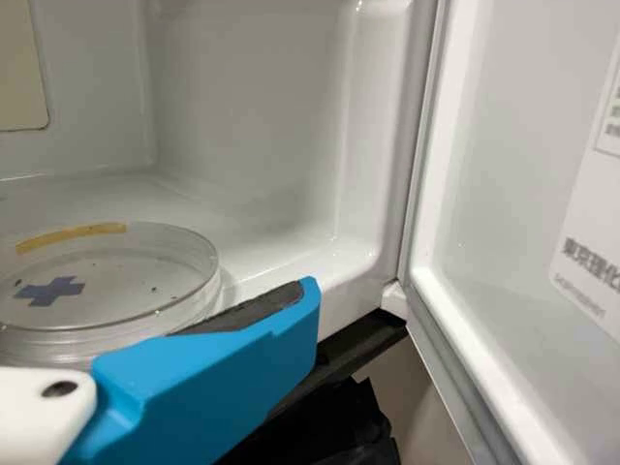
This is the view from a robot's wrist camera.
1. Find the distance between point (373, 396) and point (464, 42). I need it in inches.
Best guess: 7.5 in.
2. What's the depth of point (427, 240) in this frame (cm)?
That's 23.3 cm.
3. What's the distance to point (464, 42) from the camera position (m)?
Approximately 0.201 m.
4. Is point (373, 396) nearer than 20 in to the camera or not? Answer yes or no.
Yes.
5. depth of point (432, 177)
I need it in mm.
About 223 mm.
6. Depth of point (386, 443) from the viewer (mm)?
233 mm, roughly.
